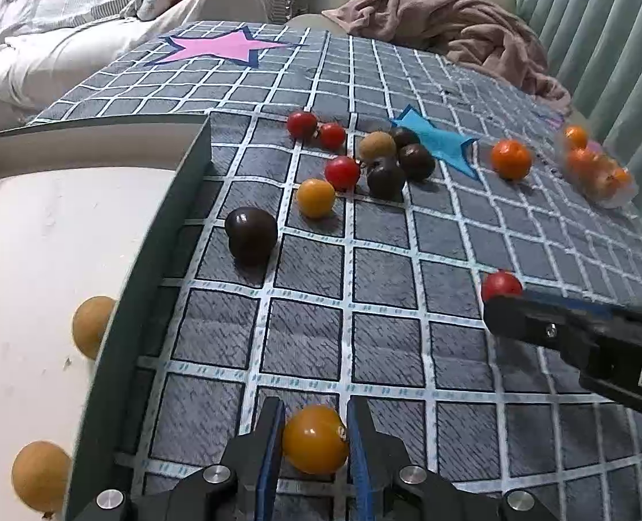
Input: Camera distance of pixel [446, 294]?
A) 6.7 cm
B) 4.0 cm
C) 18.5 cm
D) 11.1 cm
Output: C) 18.5 cm
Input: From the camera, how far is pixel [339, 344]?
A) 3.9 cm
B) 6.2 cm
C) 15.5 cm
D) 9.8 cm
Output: C) 15.5 cm
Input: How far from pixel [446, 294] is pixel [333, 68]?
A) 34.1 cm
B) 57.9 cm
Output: A) 34.1 cm
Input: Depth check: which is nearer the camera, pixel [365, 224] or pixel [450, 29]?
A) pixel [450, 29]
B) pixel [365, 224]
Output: B) pixel [365, 224]
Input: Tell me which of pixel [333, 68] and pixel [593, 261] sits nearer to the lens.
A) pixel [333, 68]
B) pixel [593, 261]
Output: B) pixel [593, 261]
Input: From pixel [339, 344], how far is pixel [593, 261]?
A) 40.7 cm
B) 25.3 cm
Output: B) 25.3 cm
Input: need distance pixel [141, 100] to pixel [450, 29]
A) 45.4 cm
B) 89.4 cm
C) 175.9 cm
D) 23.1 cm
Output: B) 89.4 cm
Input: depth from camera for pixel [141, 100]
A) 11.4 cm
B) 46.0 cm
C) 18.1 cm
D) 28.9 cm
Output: D) 28.9 cm
